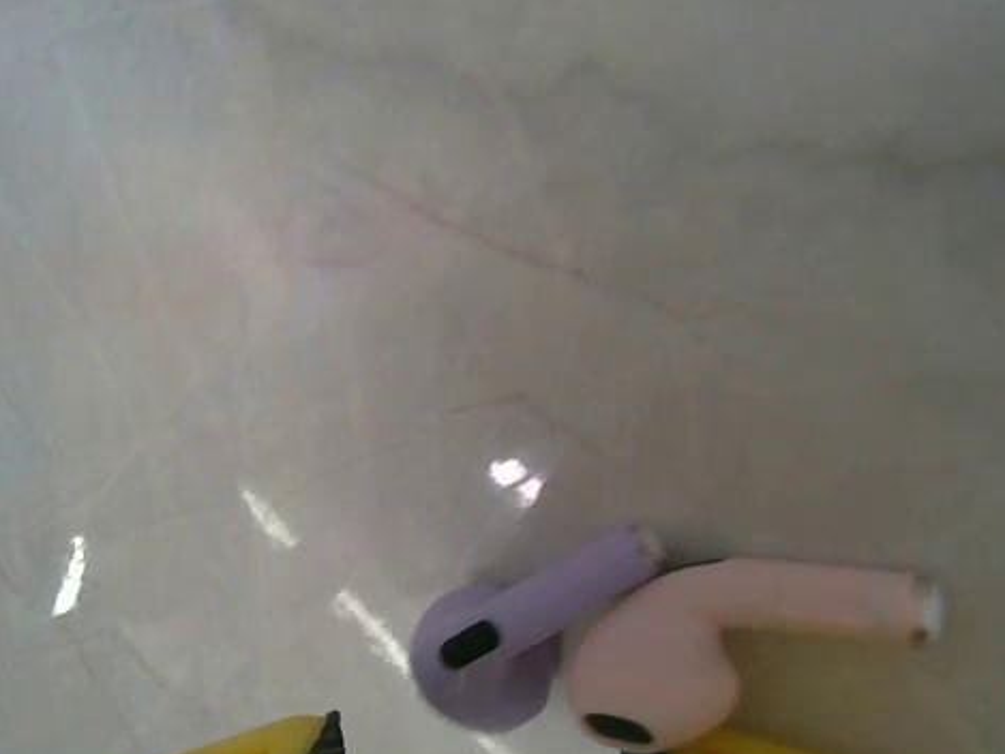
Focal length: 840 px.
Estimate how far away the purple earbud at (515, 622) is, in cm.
9.3
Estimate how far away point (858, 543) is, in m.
0.074
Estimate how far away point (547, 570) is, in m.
0.087
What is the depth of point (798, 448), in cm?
7.4
